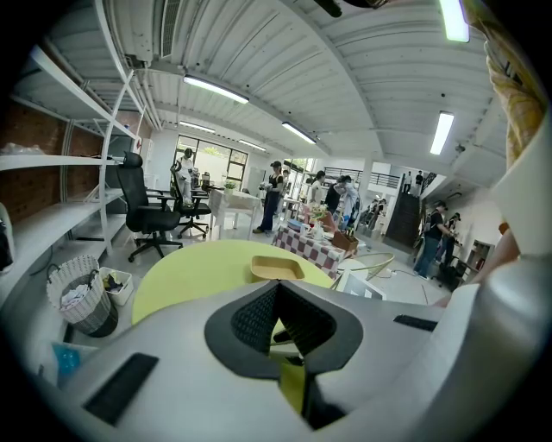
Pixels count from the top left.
Question: how far away is the table at [191, 272] from the tray at [276, 270]
(in meters)
Answer: 0.27 meters.

Question: If you measured straight from point [346, 153] to point [158, 181] with a ruler, what would you get, in meters?
Answer: 7.44 meters.

Question: How far does the camera sit from the tray at [276, 270], in meters?
Answer: 0.44 meters.

Question: Tell me if point [162, 249] is farther away than point [196, 281]. True or false?
Answer: True.

Question: Which one's nearer, the table at [191, 272] or point [199, 110]?
Answer: The table at [191, 272].

Question: Tell me how far it is between point [253, 205] and point [196, 281]. (in meters)
Answer: 1.81 meters.

Question: What distance separates point [253, 205] from the camera, in meters?
Answer: 2.06 meters.

Question: In this picture, how far from the camera is point [212, 158], in meters?
Answer: 5.11 meters.

